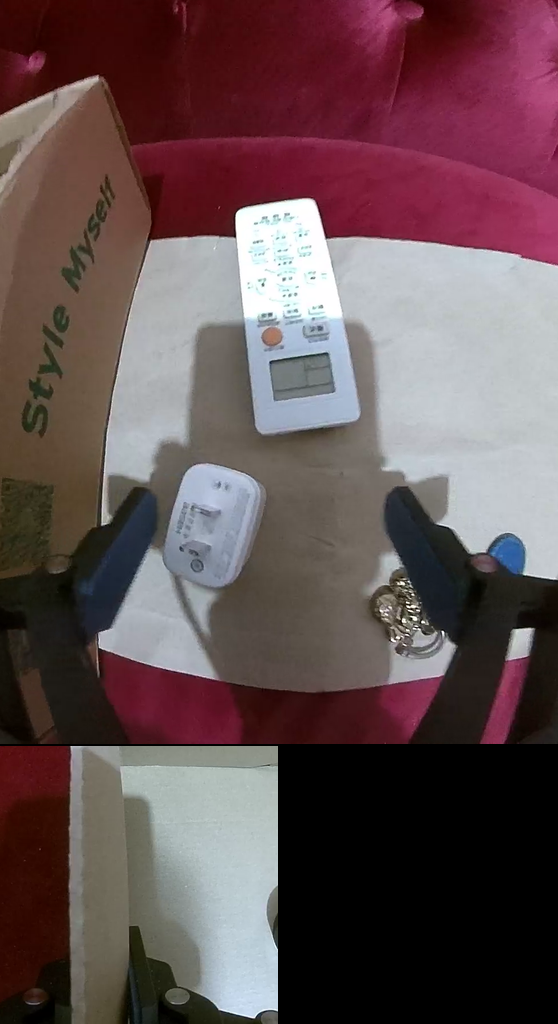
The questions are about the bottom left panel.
(1) Say which is more distant from the camera: pixel (x=193, y=960) or pixel (x=95, y=841).
Solution: pixel (x=193, y=960)
(2) Which is nearer to us in this shot, pixel (x=222, y=752) or pixel (x=21, y=1008)?
Solution: pixel (x=21, y=1008)
(3) Camera distance of pixel (x=25, y=979)? Give it in cm. Digits only.
Solution: 16.4
(4) Please tell me whether pixel (x=73, y=986) or pixel (x=145, y=780) is farther from the camera.
Solution: pixel (x=145, y=780)
